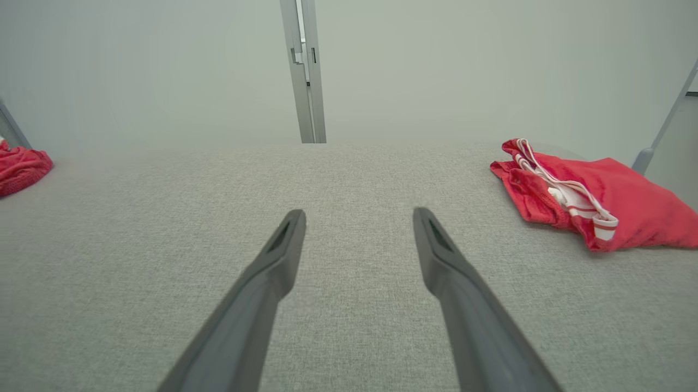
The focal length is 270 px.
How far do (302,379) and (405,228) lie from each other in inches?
6.29

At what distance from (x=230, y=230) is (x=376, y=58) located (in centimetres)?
59.4

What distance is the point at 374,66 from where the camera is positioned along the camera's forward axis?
0.694 metres

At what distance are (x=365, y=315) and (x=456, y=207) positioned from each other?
0.165 meters

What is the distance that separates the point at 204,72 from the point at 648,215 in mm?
910

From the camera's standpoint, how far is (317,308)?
0.207 m

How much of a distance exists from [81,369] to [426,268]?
0.254m

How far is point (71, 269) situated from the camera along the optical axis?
24.5cm

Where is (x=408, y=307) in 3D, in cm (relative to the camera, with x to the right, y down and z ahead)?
(4.6, 8.6, 20.6)

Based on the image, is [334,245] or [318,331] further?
[334,245]

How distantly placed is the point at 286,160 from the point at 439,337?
31.9 cm

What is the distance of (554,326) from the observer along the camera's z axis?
0.190 meters

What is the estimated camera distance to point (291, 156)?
0.436 m

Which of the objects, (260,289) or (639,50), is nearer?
(260,289)

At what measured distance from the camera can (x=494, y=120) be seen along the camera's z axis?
2.448ft

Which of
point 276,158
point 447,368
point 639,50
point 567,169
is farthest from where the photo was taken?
point 639,50

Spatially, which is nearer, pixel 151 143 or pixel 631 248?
pixel 631 248

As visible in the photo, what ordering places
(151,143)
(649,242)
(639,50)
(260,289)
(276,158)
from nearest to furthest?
1. (260,289)
2. (649,242)
3. (276,158)
4. (639,50)
5. (151,143)

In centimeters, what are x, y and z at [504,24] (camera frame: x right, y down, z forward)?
(37.1, -40.8, 62.2)

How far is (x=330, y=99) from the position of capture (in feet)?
2.454

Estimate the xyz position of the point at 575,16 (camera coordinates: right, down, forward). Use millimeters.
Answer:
(533, -424, 599)

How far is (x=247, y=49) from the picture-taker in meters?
0.690

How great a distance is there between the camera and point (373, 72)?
2.300ft
